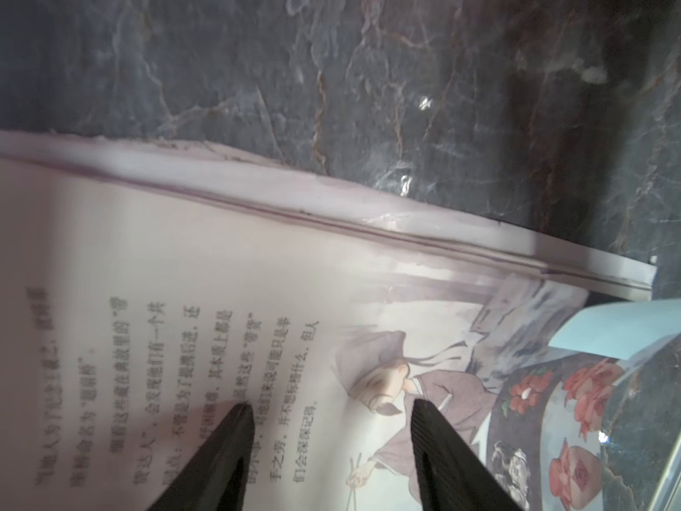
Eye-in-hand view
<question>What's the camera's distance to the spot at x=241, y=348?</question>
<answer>I'd say 3.6 in.</answer>
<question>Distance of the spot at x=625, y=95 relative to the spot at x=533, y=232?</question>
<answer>Just about 2.4 in.</answer>
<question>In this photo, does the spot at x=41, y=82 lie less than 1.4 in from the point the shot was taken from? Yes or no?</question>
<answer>No</answer>
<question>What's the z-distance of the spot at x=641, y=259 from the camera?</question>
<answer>Maybe 5.3 in.</answer>
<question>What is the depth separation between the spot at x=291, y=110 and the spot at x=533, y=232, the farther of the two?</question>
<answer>by 1.2 in</answer>
